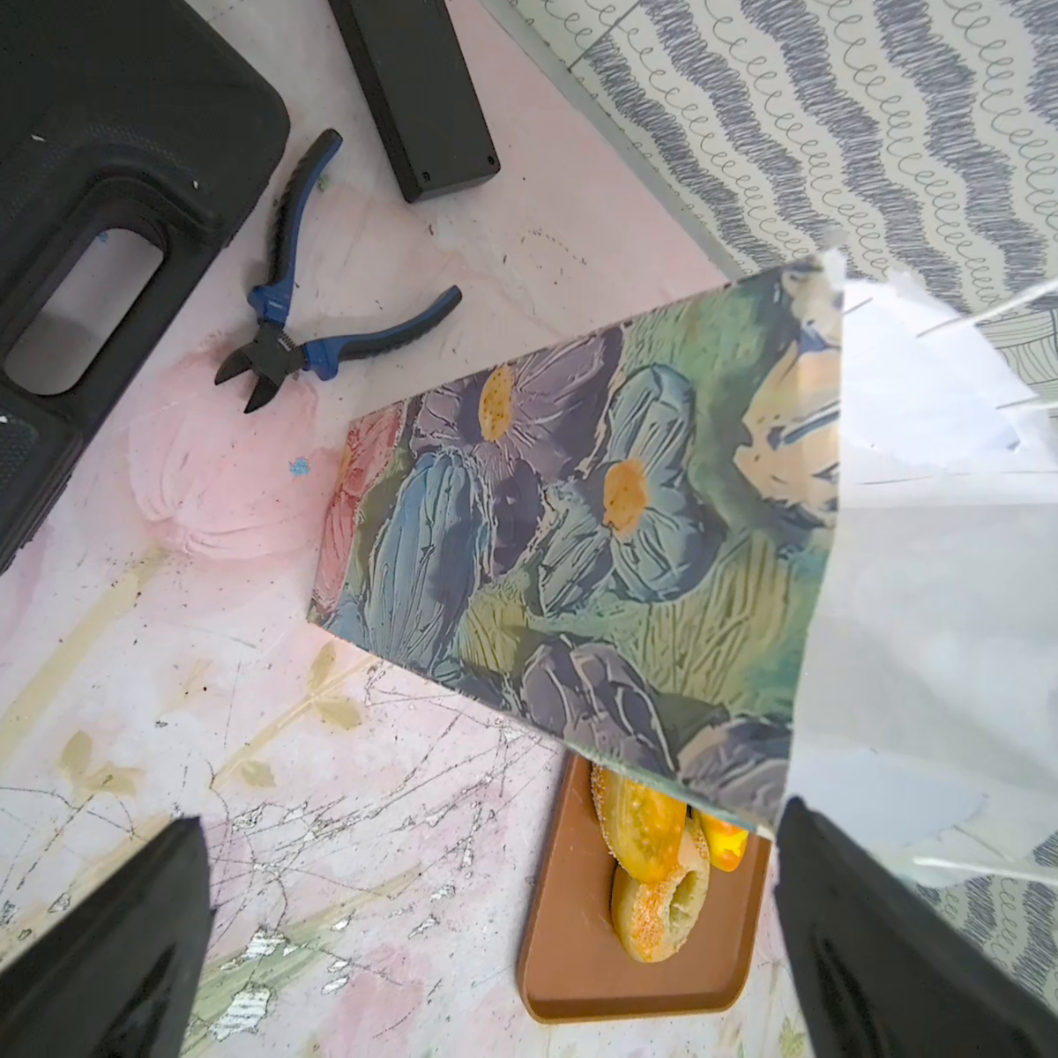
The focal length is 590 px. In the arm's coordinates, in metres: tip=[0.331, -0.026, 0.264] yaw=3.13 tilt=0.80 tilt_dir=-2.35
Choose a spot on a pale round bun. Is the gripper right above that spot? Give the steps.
Pale round bun: pixel (659, 909)
Spot straight below the gripper: (210, 657)
Error right in the picture ≈ 0.288 m
Error up in the picture ≈ -0.185 m
Picture right, in the arm's axes = (cos(yaw), sin(yaw)) = (cos(3.13), sin(3.13)) = (-1.000, 0.012)
Picture up, in the arm's axes = (-sin(yaw), cos(yaw)) = (-0.012, -1.000)
Move = error right × picture right + error up × picture up = 0.288 × (-1.000, 0.012) + (-0.185) × (-0.012, -1.000) = (-0.286, 0.188) m
Goal = tip + move = (0.331, -0.026) + (-0.286, 0.188) = (0.045, 0.162) m
Distance to move = √((-0.286)² + 0.188²) = 0.342 m
Lined up (within 0.02 m)? 0.342 ≥ 0.02, so no
